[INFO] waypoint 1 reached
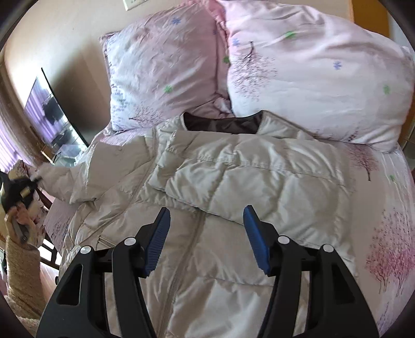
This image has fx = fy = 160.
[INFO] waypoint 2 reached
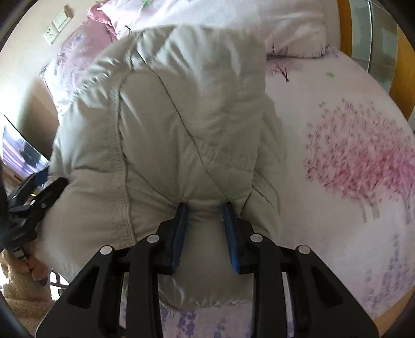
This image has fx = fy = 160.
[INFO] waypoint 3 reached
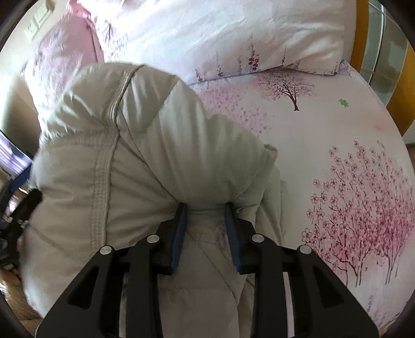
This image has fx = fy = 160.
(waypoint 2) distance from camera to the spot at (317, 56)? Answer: 247 mm
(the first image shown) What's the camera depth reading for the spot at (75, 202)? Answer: 314 mm
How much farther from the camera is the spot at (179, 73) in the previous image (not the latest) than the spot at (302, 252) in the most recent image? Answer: 50 mm
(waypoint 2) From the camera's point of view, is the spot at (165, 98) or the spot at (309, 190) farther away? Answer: the spot at (309, 190)
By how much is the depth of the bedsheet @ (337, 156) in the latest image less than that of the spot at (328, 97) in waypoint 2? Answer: 27 mm
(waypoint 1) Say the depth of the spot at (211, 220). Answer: 239 mm
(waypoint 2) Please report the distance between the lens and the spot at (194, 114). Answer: 108 mm
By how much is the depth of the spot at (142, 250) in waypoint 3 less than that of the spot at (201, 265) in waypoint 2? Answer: 30 mm
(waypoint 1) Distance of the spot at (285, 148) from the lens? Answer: 249 mm
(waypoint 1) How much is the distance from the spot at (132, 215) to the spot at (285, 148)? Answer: 290 mm
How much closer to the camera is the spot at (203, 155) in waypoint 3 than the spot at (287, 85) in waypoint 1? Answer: 165 mm
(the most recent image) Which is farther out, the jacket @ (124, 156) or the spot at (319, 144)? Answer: the spot at (319, 144)
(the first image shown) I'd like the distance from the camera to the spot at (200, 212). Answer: 257 mm
